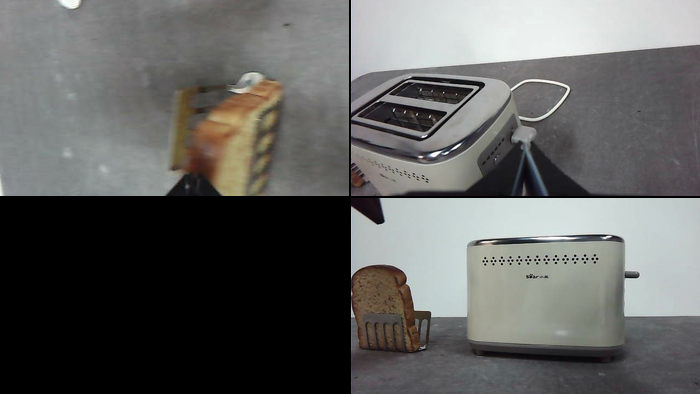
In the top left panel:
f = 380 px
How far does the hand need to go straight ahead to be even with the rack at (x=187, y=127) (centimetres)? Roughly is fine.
~19 cm
